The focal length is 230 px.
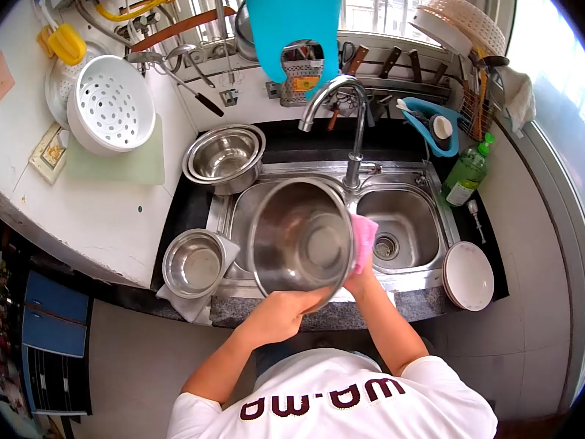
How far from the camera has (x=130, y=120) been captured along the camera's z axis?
36.4 cm

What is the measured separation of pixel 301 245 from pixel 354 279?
128 millimetres

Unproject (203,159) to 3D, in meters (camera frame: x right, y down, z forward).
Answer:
(-0.300, -0.201, 0.695)

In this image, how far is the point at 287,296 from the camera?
30.5 centimetres

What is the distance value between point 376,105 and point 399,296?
65.0cm

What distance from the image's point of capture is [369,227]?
1.129ft

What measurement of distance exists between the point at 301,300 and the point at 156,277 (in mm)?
464

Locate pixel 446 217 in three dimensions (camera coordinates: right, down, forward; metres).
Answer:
(0.507, -0.007, 0.609)

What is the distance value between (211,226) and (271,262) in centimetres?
32.2

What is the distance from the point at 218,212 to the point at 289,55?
552mm

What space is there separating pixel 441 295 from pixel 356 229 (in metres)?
0.41

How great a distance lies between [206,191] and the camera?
0.80 metres

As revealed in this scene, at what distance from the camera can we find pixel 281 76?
0.43 metres

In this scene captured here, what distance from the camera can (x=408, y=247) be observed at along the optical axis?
759mm

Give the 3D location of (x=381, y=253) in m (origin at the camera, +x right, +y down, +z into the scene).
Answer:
(0.349, 0.131, 0.823)

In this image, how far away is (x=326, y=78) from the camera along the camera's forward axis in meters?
0.44

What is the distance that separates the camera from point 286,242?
0.43m

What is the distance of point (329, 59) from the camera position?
16.74 inches
